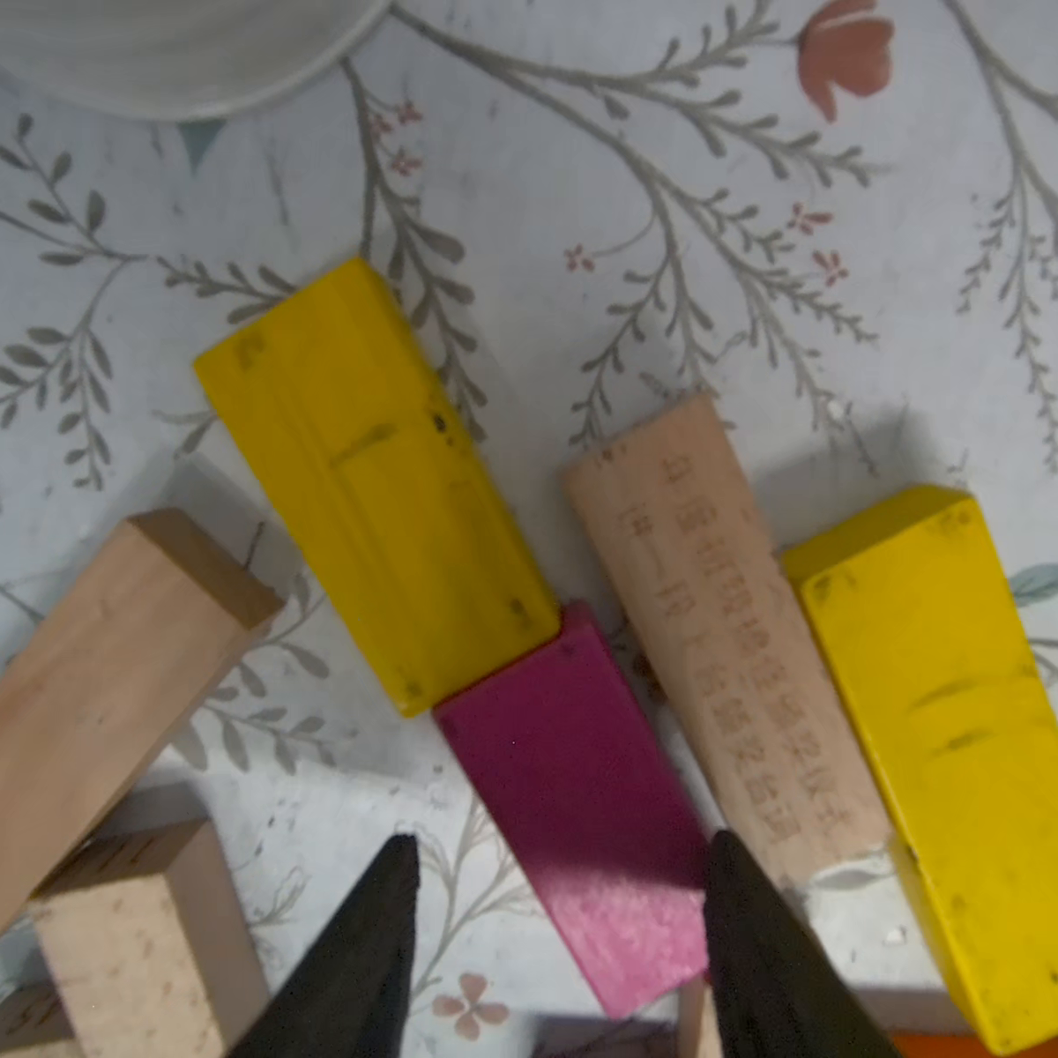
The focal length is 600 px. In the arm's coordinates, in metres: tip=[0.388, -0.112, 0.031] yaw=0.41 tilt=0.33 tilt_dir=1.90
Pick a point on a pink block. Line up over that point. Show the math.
Pink block: at (552, 740)
Where the gripper would land: (555, 854)
Gap right in the picture ≈ 0.000 m
Gap up in the picture ≈ 0.018 m
Picture right, in the arm's axes = (cos(yaw), sin(yaw)) = (cos(0.41), sin(0.41)) = (0.917, 0.399)
Picture up, in the arm's axes = (-sin(yaw), cos(yaw)) = (-0.399, 0.917)
Move = gap right × picture right + gap up × picture up = 0.000 × (0.917, 0.399) + 0.018 × (-0.399, 0.917) = (-0.007, 0.017) m
Target = tip + move = (0.388, -0.112) + (-0.007, 0.017) = (0.381, -0.095) m
Length of the move = √((-0.007)² + 0.017²) = 0.018 m
Lined up before moving (within 0.02 m)? 0.018 < 0.02, so yes
